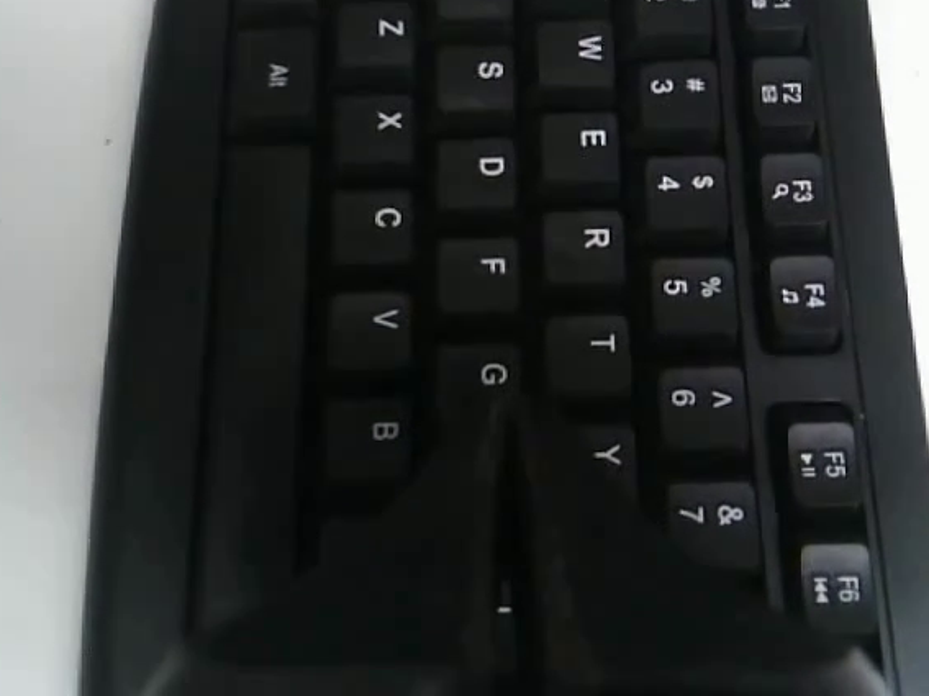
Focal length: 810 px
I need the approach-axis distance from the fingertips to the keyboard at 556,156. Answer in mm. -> 46 mm ahead.
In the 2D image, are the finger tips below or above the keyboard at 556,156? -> In the 2D image, the finger tips are below the keyboard at 556,156.
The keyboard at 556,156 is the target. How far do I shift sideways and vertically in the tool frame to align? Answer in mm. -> It's 10 mm to the right and 41 mm up in the gripper's frame.
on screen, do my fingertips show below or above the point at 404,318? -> The fingertips appear below the point at 404,318 in the photo.
